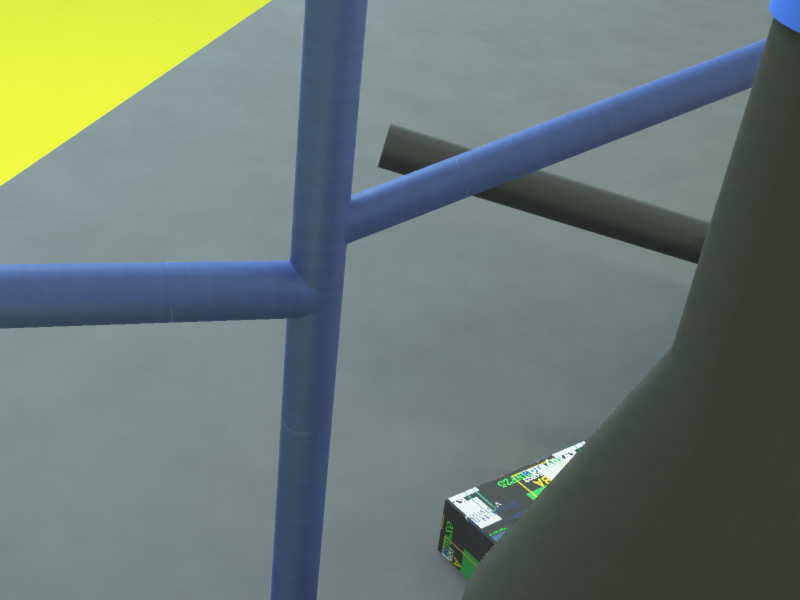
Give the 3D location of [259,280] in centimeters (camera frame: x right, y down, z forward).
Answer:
(-2.8, -0.4, 22.2)

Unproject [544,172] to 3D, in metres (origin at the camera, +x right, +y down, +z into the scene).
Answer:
(0.070, -0.061, 0.538)

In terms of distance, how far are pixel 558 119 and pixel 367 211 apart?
46mm

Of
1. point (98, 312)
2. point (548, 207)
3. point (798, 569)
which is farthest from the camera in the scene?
point (548, 207)

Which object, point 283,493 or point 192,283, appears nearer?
point 192,283

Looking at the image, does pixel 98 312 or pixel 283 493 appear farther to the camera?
pixel 283 493

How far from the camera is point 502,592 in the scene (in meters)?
0.163

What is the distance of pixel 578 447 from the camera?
0.486m

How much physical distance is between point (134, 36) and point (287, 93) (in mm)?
3070

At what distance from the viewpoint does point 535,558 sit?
0.520 ft

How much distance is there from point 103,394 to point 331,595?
168mm

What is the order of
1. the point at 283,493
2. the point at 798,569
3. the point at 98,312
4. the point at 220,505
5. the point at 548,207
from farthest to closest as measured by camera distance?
the point at 548,207 → the point at 220,505 → the point at 283,493 → the point at 98,312 → the point at 798,569

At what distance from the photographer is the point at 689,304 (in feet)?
0.468

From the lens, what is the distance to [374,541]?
46.2 cm

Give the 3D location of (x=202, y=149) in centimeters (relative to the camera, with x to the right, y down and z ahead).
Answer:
(-14.3, -10.9, 80.8)

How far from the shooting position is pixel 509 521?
43.9 cm

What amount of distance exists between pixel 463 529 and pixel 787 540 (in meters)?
0.315

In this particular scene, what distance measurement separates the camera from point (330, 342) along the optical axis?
0.768 ft

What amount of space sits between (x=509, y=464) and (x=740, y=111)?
0.608 metres

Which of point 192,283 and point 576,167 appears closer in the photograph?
point 192,283

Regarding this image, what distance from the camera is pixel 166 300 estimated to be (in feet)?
0.704

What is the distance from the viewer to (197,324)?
59.7cm

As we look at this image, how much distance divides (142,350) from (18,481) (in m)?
0.114
